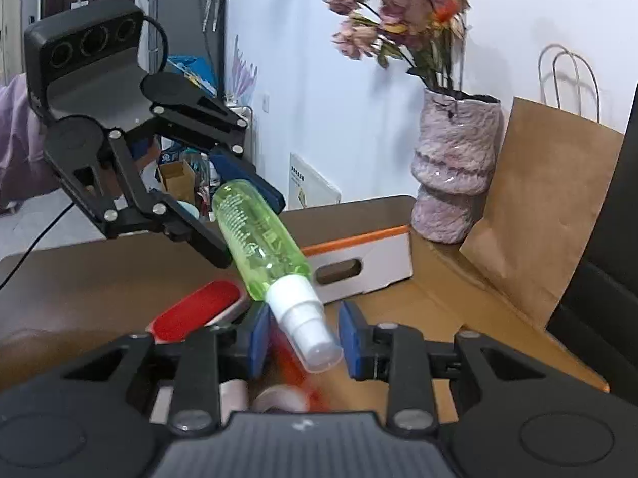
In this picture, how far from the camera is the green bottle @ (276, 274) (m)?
0.157m
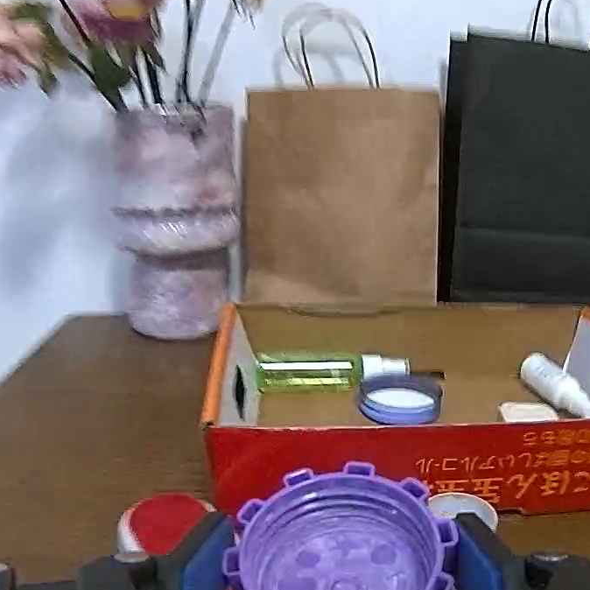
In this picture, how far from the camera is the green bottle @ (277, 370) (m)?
0.547m
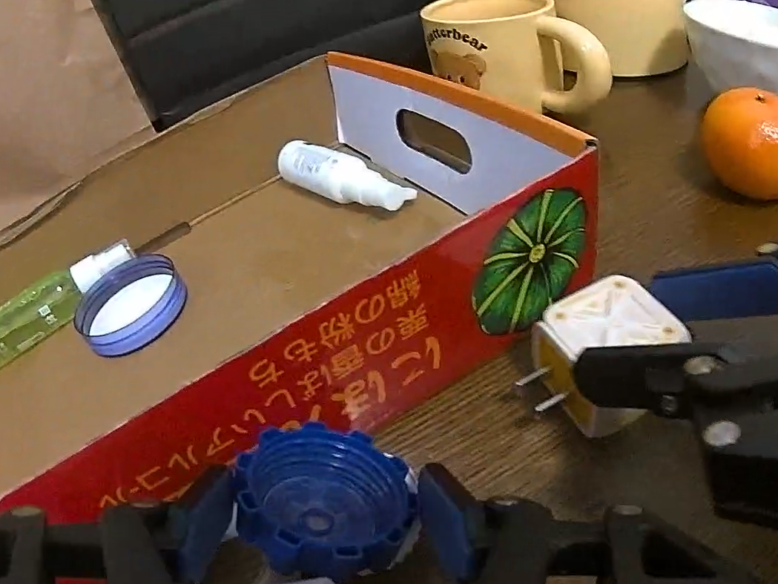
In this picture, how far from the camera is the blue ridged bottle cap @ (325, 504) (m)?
0.147m
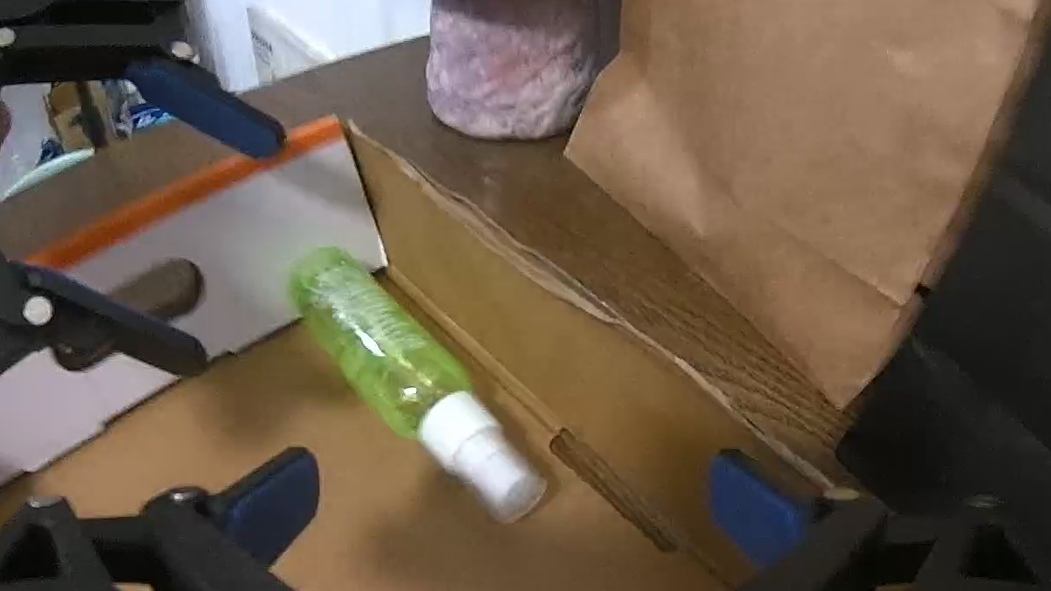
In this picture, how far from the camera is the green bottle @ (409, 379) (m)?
0.209m
